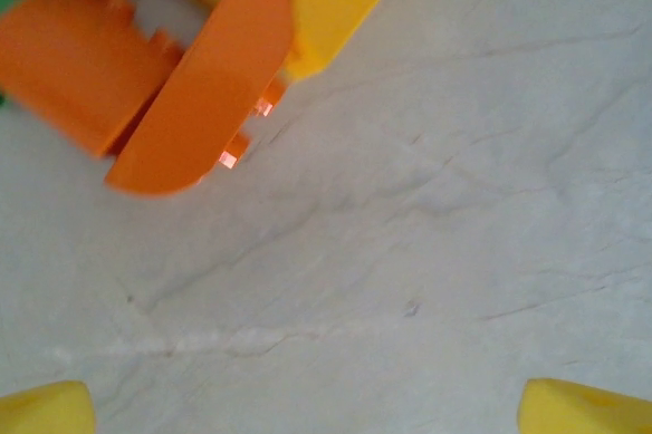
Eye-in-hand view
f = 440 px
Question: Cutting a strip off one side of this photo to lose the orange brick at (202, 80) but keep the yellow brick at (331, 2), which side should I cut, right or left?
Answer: left

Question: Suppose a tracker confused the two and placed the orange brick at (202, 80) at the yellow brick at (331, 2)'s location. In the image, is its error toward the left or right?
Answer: right

